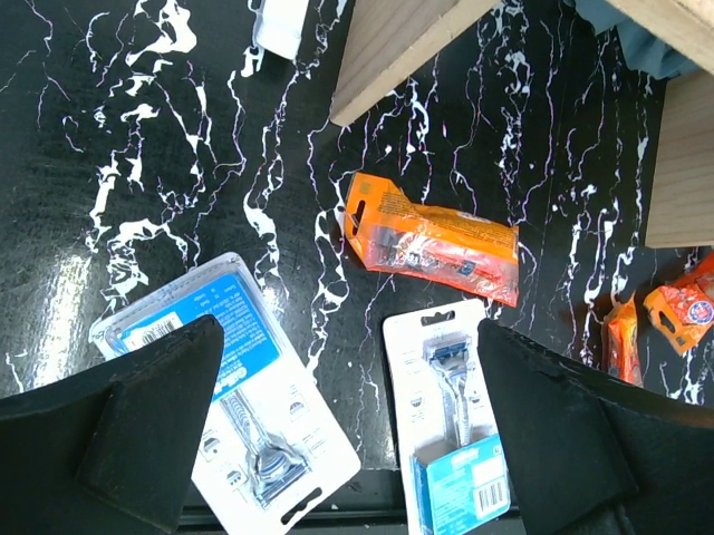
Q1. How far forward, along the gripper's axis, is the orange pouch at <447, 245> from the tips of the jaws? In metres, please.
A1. 0.157 m

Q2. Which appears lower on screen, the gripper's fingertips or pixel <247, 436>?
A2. pixel <247, 436>

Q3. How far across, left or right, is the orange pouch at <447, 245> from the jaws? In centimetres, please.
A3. right by 7.1 cm

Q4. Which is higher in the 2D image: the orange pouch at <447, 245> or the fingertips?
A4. the orange pouch at <447, 245>

